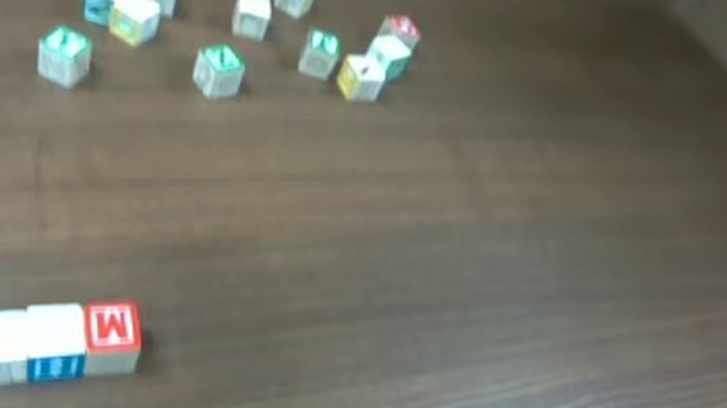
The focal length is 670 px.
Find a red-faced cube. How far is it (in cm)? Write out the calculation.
Position in the image: (112, 326)
Endpoints: (111, 303), (111, 373)
Span in pixels = 373 − 303 = 70 px
True span ≈ 4.1 cm
Depth = focal length × true span ÷ span in pixels = 670 × 4.1 ÷ 70 = 39.2 cm
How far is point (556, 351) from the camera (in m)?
0.515
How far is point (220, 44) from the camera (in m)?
0.625
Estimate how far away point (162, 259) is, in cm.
45.7
